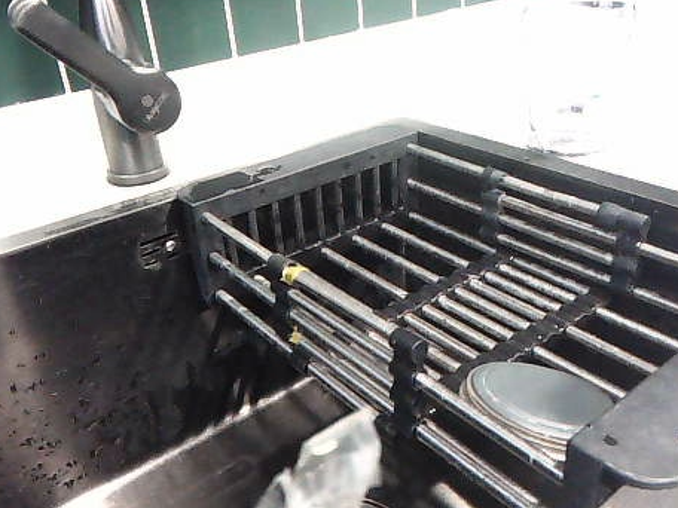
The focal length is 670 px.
Tell me the distance from the viewpoint to the faucet at [110, 57]. Round it. Maybe 42 cm.
Tell me the distance from the viewpoint to the ribbed black drainer rack at [460, 309]. Round it. Maybe 45 cm.
Tell me the distance from the viewpoint to the round grey plug at [534, 398]. Round it. Maybe 34 cm.
Tell me the distance from the viewpoint to the spot at [415, 400]. Round it. Maybe 33 cm.
Tell me the distance from the viewpoint to the spot at [546, 256]. Round it. Maybe 48 cm.
Tell me the distance from the viewpoint to the spot at [272, 128]. Round it. Maybe 62 cm.
If I'm looking through this camera, how far away is the spot at [144, 343]? Round it. I'd estimate 50 cm.
Give the depth of the spot at [170, 146] relative to the camera. Round it. It's roughly 60 cm from the lens.
